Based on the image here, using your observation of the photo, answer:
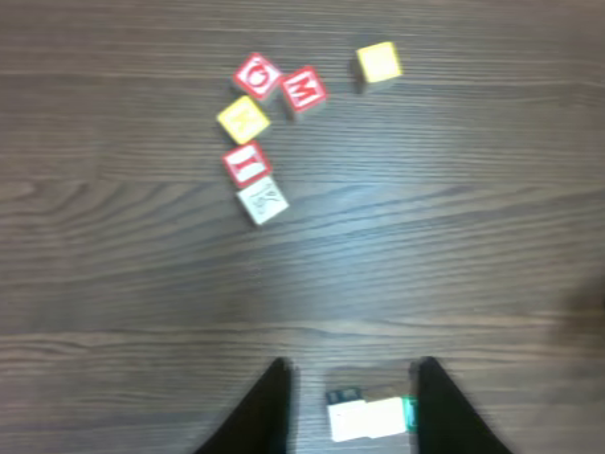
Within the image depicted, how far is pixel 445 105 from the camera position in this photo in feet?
1.272

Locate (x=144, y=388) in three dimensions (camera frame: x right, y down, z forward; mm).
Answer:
(-130, 135, 372)

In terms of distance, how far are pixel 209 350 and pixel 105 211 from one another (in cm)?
14.5

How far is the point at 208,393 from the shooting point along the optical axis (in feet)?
1.226

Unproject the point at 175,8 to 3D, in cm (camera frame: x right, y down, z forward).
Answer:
(-10.7, -18.7, 38.0)

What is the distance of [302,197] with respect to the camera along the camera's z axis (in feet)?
1.247

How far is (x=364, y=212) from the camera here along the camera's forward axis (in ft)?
1.254

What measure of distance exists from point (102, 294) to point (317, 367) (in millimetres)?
189

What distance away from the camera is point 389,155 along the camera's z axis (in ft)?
1.261

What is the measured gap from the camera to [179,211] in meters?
0.376

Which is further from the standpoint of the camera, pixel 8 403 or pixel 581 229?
pixel 581 229

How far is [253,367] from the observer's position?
37.6 cm

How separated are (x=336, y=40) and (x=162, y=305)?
0.276 m

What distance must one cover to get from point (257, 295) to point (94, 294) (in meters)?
0.132

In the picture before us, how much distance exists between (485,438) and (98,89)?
15.69 inches

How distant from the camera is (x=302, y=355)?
37.8 centimetres

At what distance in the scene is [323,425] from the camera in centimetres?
37.7

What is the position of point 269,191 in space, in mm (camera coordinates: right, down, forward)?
(-25, -29, 349)

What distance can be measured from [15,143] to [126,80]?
101 millimetres
